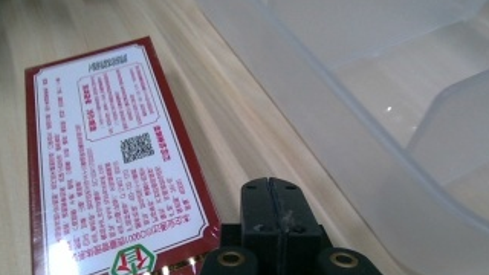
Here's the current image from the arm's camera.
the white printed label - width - 0.049 m
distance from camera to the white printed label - 0.115 m
